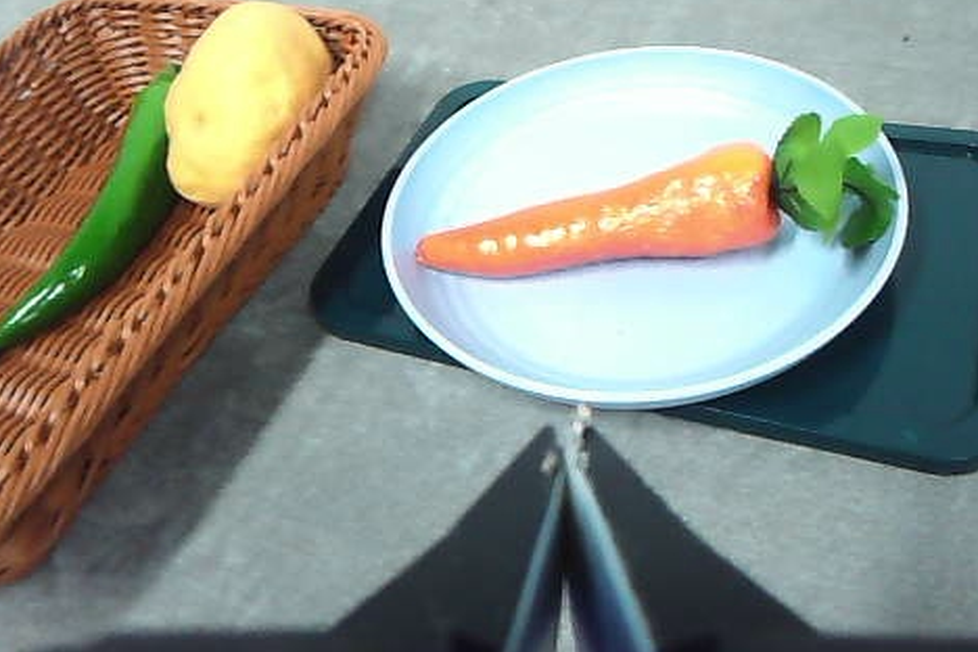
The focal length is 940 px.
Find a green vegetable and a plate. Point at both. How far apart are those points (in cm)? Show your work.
Green vegetable: pixel (816, 161), depth ≈ 31.0 cm
Plate: pixel (655, 333), depth ≈ 33.6 cm
Gap in the image plane ≈ 7.7 cm
Depth gap = 33.6 − 31.0 = 2.6 cm
Straight-line distance = √(gap in the image plane² + depth gap²) = √(7.7² + 2.6²) = 8.1 cm
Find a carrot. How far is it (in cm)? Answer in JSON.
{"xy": [713, 203], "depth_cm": 33.3}
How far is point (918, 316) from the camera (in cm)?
33.0
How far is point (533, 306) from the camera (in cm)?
35.3
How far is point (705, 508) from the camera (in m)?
0.299
